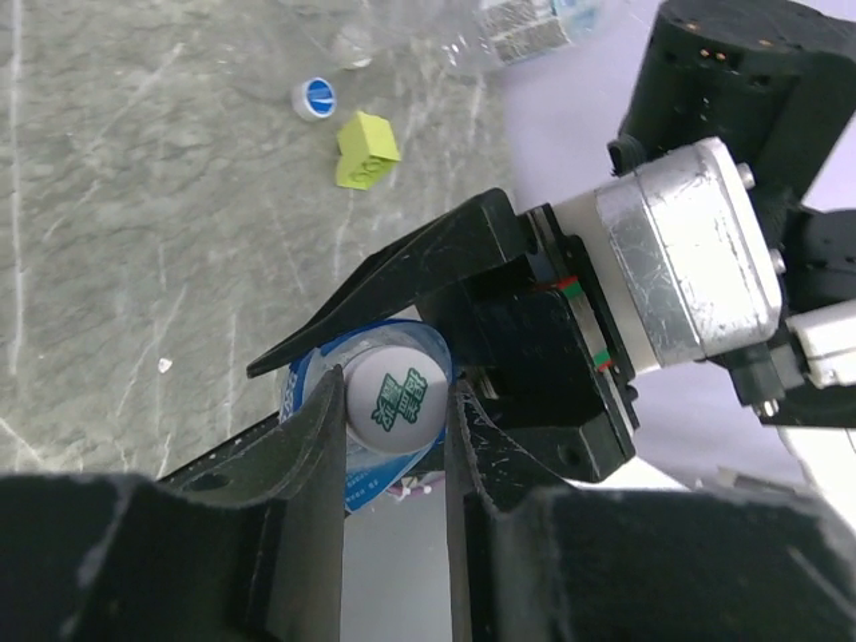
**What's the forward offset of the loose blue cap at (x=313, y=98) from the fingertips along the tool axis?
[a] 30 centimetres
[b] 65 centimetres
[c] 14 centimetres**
a

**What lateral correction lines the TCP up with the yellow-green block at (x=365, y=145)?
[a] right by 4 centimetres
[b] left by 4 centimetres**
b

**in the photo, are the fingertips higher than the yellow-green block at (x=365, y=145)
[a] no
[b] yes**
a

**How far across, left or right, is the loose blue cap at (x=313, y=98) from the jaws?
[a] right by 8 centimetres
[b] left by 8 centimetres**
b

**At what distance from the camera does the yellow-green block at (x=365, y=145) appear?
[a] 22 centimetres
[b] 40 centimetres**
b

